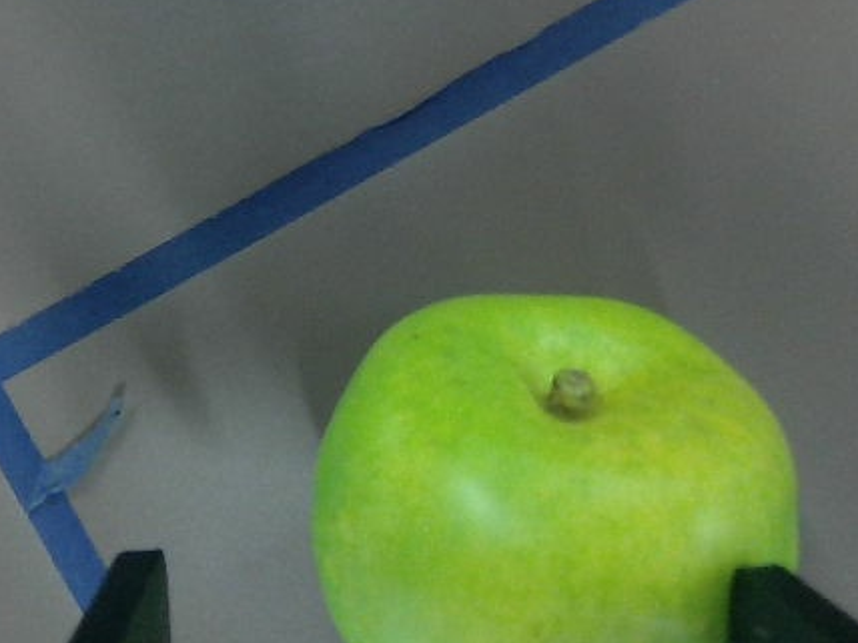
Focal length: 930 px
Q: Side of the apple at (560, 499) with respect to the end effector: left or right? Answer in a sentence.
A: From the hand's current position, the apple at (560, 499) is to the right.
